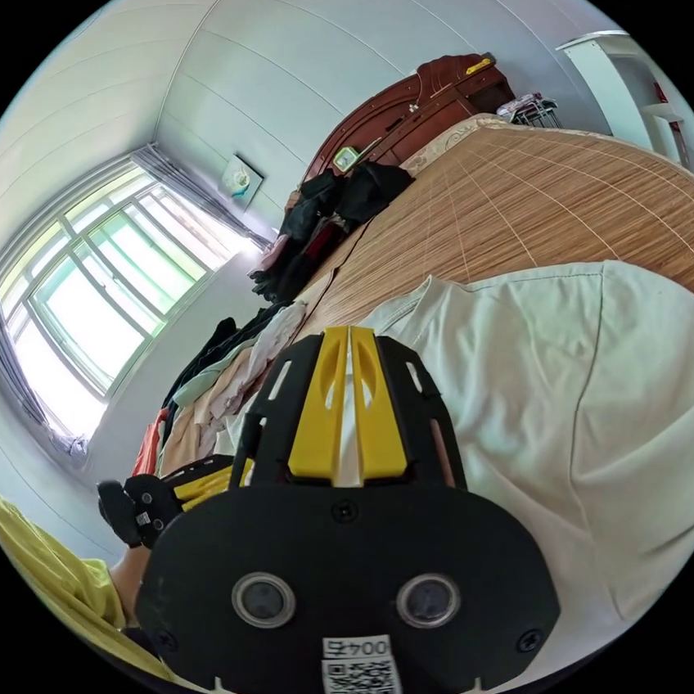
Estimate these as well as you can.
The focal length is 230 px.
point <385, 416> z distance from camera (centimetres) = 7.4
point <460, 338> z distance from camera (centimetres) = 15.7
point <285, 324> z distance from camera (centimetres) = 58.0
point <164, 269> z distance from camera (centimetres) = 160.2
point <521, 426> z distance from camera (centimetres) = 8.9
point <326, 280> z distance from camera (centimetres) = 69.1
